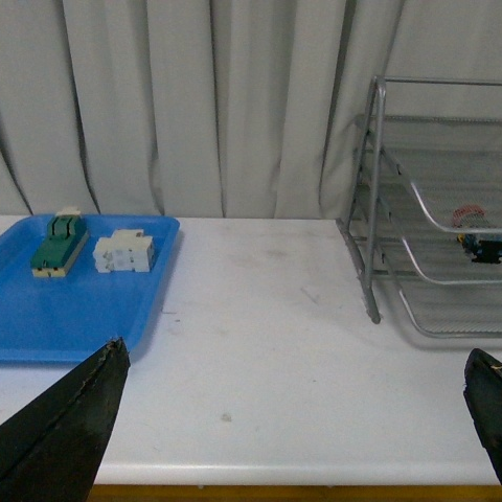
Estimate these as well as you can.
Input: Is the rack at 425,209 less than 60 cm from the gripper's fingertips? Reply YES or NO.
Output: YES
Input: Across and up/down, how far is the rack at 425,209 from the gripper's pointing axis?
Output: right: 15.2 cm, down: 8.5 cm
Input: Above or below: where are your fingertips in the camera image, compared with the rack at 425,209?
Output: below
